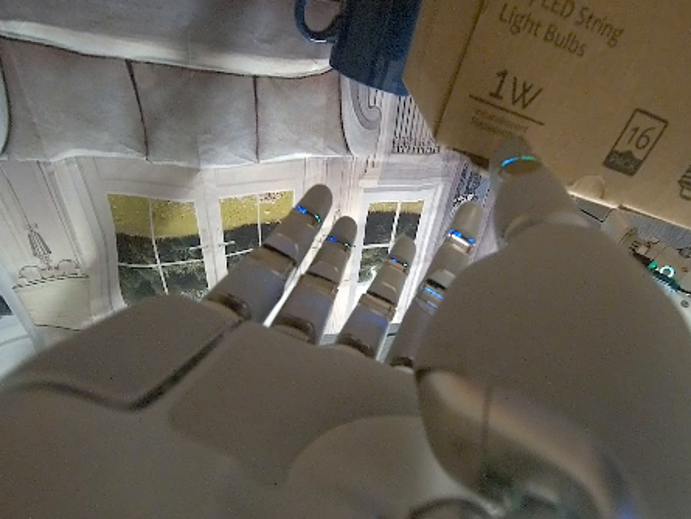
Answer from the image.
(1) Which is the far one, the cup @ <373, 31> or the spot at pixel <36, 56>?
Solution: The spot at pixel <36, 56>.
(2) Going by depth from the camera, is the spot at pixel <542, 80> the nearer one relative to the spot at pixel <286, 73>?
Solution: Yes.
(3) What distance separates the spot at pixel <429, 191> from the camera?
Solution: About 0.908m.
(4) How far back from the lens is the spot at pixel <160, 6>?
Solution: About 0.572m.
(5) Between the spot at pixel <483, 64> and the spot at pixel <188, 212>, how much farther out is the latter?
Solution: About 0.584m.
